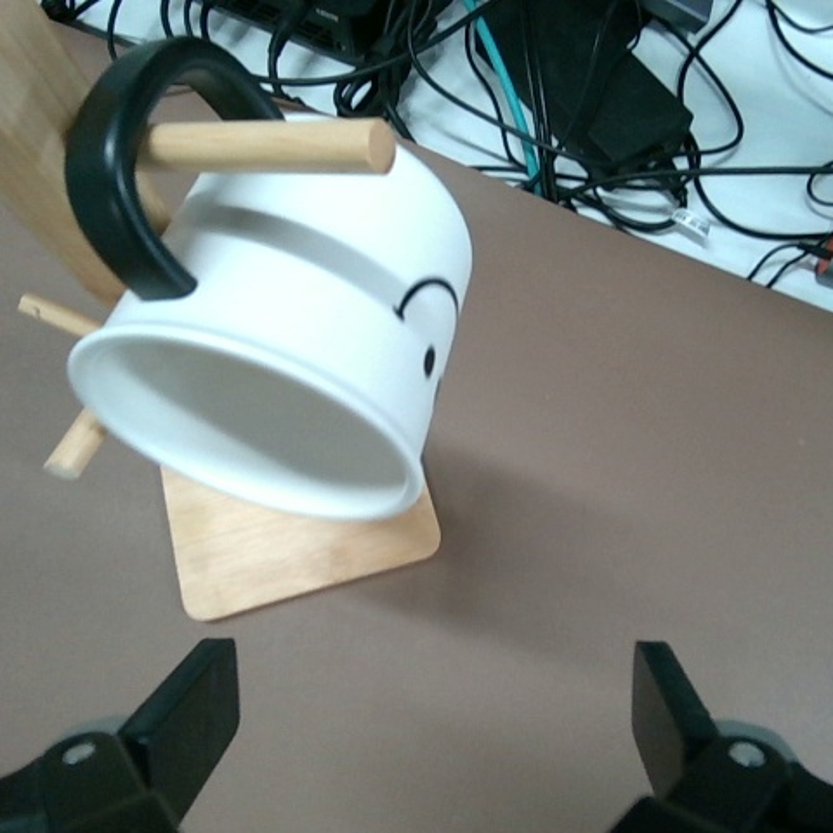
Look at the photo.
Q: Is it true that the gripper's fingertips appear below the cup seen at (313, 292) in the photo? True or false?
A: true
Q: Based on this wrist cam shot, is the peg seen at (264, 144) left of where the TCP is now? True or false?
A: true
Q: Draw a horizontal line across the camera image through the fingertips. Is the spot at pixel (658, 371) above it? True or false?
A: true
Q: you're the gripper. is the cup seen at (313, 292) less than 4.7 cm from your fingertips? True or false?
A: false
